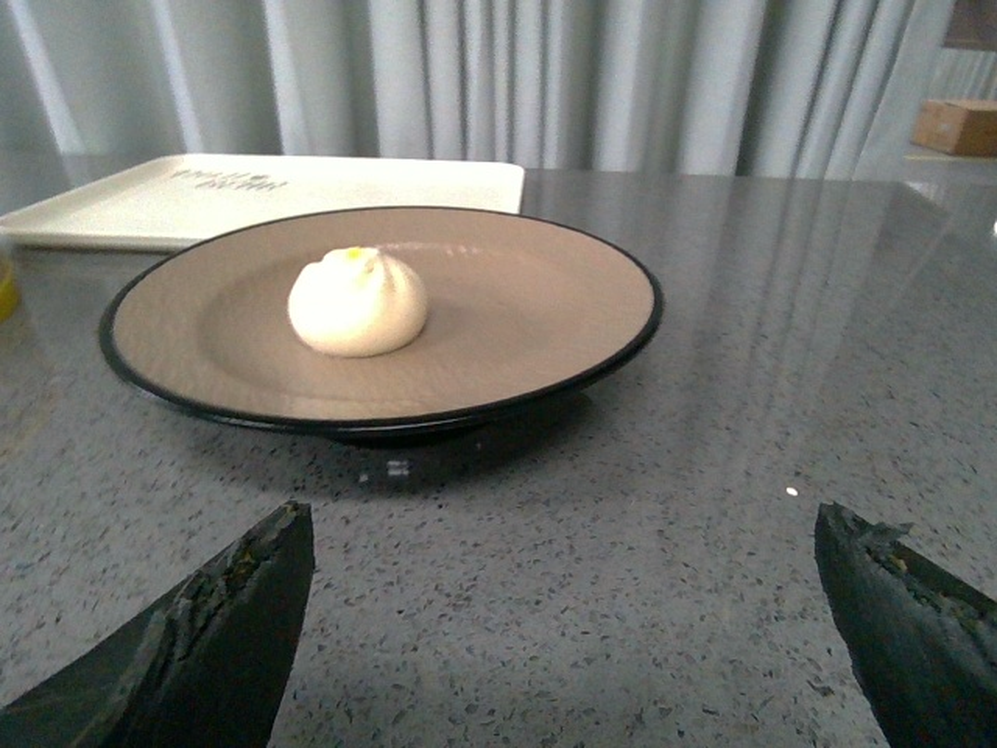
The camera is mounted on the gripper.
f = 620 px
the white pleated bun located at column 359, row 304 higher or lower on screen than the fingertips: higher
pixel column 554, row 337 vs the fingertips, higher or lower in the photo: higher
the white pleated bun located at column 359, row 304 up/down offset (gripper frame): down by 2.6 cm
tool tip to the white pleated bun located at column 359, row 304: 16.6 cm
